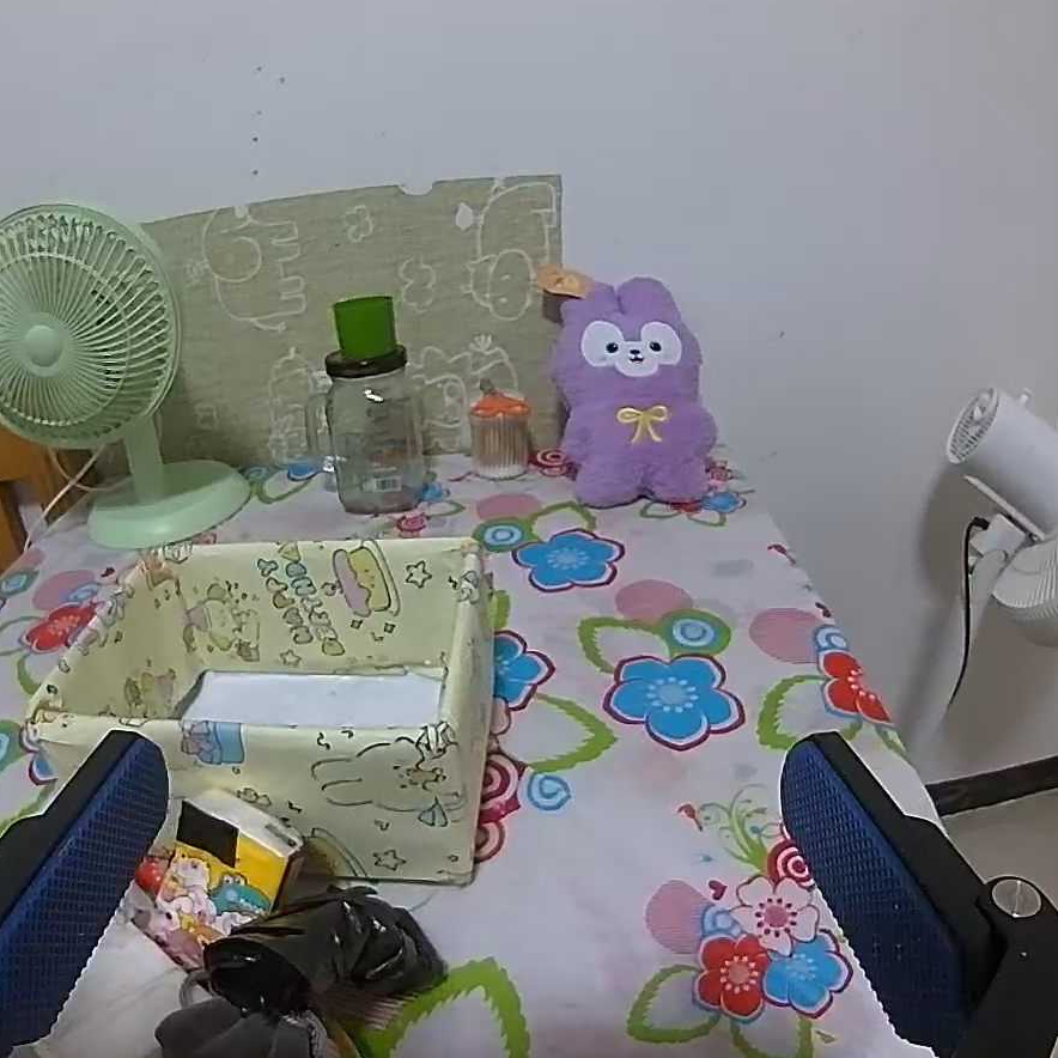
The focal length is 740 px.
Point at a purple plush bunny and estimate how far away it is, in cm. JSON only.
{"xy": [634, 396], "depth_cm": 61.8}
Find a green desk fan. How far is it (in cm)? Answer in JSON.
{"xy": [84, 354], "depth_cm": 51.6}
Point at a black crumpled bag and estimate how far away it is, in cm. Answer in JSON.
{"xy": [350, 935], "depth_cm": 22.1}
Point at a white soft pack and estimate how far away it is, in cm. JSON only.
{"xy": [110, 1025], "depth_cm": 19.7}
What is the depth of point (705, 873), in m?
0.30
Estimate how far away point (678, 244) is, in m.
0.67
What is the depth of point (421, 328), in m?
0.73
